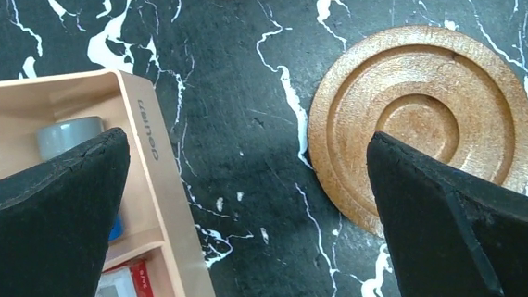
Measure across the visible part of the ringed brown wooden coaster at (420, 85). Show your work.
True size ≈ 10.8 cm
Opposite edges: (310, 157), (522, 88)
Size in pixels = √((522 − 310)² + (157 − 88)²) = 223 px
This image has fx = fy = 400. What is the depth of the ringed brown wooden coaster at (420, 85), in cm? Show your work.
Distance from the camera = focal length × true size / size in pixels = 400 × 10.8 / 223 = 19.4 cm
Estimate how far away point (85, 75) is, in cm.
18.0
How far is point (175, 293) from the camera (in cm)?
17.2
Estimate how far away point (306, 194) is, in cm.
21.1
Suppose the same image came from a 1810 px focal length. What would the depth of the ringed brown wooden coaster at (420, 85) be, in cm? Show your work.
Distance from the camera = focal length × true size / size in pixels = 1810 × 10.8 / 223 = 87.7 cm
